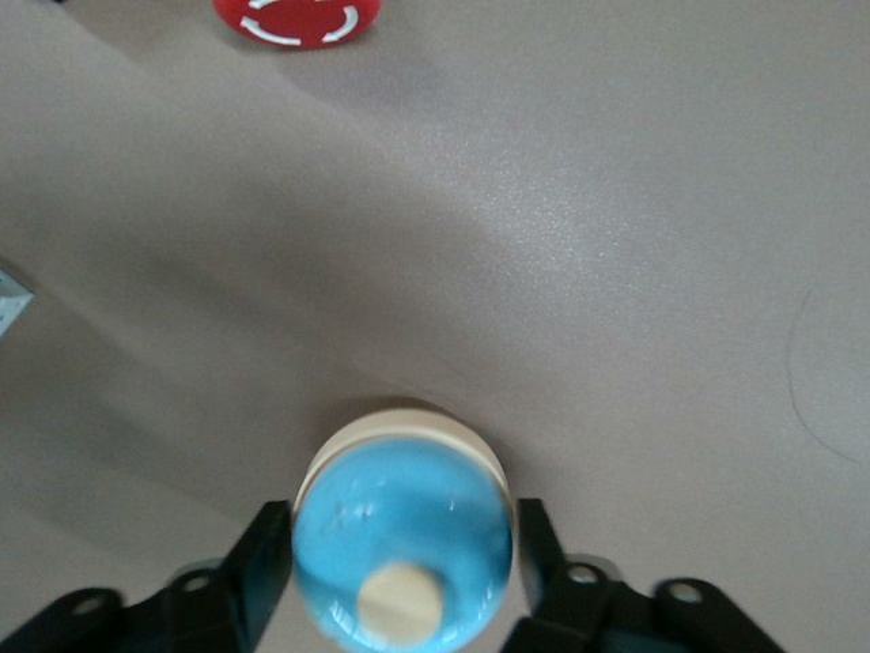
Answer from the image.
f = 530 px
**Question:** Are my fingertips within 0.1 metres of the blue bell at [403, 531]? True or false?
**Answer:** true

